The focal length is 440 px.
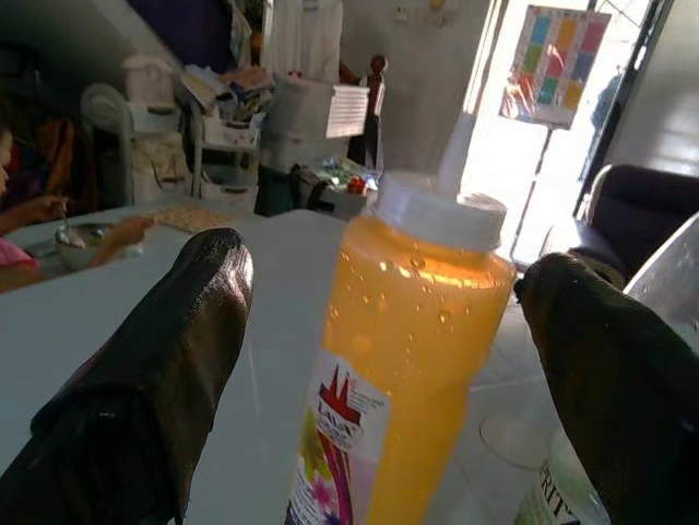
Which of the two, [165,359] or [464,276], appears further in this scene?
[464,276]

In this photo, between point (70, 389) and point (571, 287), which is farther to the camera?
point (571, 287)

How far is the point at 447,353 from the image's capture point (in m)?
0.122

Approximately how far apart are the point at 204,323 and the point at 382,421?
81 millimetres

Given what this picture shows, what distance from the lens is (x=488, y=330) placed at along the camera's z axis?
0.123 meters

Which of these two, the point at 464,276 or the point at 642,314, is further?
the point at 464,276

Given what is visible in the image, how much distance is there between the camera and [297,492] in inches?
6.45

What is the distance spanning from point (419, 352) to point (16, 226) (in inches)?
46.76

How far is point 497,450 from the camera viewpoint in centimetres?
25.7

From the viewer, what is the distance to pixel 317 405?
0.146 m

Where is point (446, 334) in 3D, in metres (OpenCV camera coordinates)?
(0.026, 0.020, 0.119)

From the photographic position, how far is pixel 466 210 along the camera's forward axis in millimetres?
114

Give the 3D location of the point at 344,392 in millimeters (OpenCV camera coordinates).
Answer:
(-1, 41, 136)

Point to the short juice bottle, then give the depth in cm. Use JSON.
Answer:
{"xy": [410, 351], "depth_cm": 12.3}

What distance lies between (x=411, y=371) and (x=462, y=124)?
6.9cm

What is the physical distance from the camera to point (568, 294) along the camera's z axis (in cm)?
8.6

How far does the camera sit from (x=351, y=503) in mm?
147

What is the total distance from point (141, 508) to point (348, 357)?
0.076 meters
